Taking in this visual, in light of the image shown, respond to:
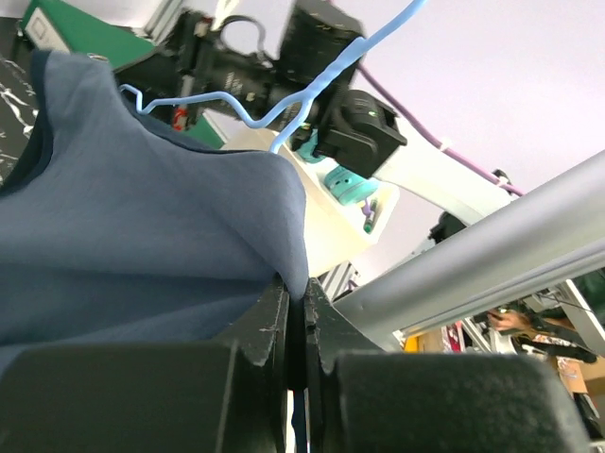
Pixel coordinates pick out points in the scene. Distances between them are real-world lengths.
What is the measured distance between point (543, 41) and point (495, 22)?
0.301 ft

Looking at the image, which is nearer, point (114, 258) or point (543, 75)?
point (114, 258)

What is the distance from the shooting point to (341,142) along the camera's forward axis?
0.35 metres

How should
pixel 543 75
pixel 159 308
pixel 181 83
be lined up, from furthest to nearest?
pixel 543 75
pixel 181 83
pixel 159 308

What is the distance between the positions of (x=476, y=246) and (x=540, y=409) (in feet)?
0.28

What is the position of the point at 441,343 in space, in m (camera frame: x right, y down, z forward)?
(0.379, 0.314, 1.006)

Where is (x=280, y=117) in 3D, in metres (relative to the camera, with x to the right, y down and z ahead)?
(-0.023, -0.108, 0.352)

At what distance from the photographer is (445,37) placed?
2.365 feet

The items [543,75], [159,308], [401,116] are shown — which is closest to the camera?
[159,308]

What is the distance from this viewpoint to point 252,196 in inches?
5.72

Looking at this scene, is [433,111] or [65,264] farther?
[433,111]

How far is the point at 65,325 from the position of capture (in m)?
0.17

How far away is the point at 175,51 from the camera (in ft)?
1.05

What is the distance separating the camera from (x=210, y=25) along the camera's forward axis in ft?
1.02

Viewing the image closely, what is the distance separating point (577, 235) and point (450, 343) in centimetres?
105.1

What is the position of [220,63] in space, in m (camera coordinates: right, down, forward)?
(-0.074, -0.148, 0.324)

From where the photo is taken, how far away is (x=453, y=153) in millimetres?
421

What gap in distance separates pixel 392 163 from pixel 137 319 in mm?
299

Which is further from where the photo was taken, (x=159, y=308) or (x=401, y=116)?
(x=401, y=116)

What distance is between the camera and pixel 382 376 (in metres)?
0.03

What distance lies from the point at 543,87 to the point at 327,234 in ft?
1.69

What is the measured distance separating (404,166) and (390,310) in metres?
0.29

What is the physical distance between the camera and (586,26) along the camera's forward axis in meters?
0.64
